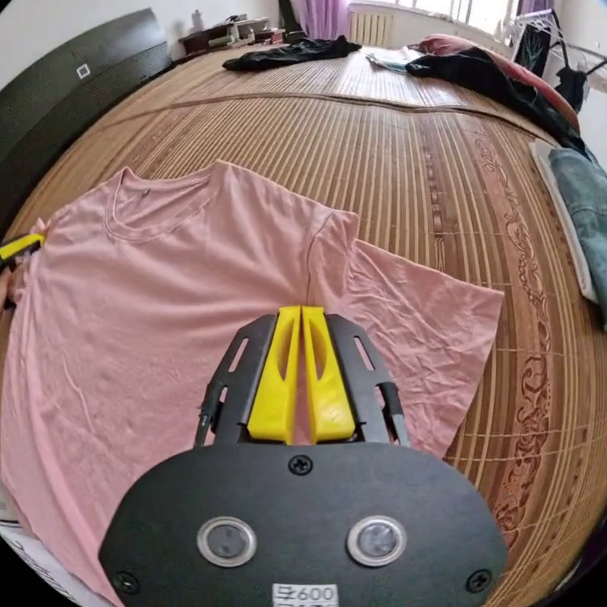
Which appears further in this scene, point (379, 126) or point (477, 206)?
point (379, 126)

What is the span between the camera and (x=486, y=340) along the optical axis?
0.508ft

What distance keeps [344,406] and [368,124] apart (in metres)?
0.437

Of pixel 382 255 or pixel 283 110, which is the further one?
pixel 283 110

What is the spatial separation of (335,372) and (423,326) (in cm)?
12.5

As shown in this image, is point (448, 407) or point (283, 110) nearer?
point (448, 407)

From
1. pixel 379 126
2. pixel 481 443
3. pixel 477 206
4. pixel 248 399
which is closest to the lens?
pixel 248 399

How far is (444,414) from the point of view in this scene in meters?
0.145

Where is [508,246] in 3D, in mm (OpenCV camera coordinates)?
(233, -58, 192)

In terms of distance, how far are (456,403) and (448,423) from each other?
0.052ft

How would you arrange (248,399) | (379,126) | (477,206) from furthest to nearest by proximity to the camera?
(379,126), (477,206), (248,399)

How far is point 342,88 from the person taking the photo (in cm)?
39.1

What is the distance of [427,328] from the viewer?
0.170 metres

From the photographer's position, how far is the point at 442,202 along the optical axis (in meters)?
0.239

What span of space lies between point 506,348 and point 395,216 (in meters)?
0.183

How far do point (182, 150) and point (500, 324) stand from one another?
0.531m

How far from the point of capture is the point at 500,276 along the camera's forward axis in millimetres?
185

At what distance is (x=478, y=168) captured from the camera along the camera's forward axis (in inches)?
9.44

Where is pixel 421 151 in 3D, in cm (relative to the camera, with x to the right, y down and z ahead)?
(18.5, -23.3, 28.1)

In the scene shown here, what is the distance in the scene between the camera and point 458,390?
5.84 inches

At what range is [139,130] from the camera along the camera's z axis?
1.320 feet

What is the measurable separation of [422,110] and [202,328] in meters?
0.548

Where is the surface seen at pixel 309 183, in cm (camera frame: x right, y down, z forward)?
(0.8, -15.3, 26.8)
